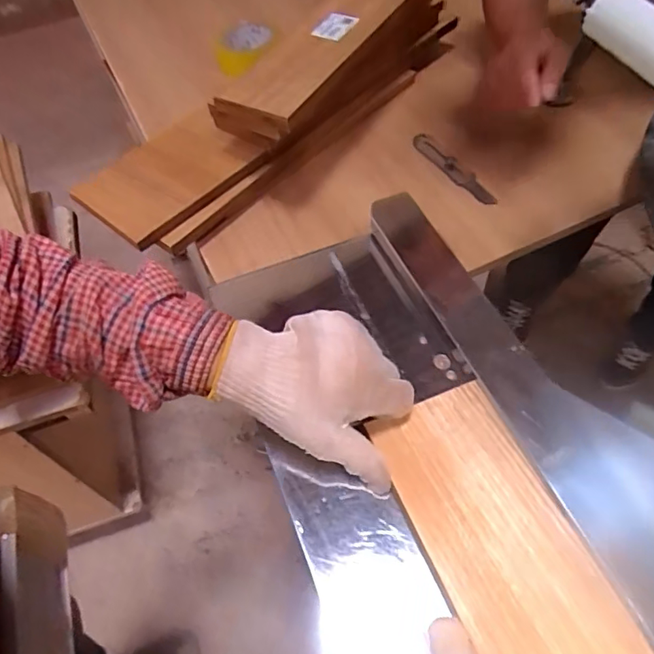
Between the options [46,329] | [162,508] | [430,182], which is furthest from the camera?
[162,508]

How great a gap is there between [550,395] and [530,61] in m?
0.376

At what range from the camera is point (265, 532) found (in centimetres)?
122.9

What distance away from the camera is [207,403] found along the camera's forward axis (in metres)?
1.453

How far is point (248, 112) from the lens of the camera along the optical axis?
0.567 m

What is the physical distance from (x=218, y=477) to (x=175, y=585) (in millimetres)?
254

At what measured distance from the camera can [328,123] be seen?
0.734 meters

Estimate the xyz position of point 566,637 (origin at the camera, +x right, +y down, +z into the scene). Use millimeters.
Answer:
(149, 193, 325)

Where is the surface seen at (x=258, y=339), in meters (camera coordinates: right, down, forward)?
(-0.051, 0.009, 0.384)

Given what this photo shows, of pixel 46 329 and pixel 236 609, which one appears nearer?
pixel 46 329

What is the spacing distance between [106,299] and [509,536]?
12.97 inches

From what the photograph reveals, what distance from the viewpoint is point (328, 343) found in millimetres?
382

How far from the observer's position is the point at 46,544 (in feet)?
1.430

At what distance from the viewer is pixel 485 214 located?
0.652m

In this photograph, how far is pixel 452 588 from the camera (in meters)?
0.343

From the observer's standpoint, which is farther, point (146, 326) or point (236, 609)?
point (236, 609)

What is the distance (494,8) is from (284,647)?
3.958ft

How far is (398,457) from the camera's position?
393mm

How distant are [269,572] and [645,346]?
1082 mm

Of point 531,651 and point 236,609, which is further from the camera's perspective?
point 236,609

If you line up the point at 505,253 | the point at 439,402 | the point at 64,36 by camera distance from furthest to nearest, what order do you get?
1. the point at 64,36
2. the point at 505,253
3. the point at 439,402

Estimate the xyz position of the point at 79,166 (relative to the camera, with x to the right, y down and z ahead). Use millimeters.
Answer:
(-894, -580, 1883)

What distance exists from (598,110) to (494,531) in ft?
2.068
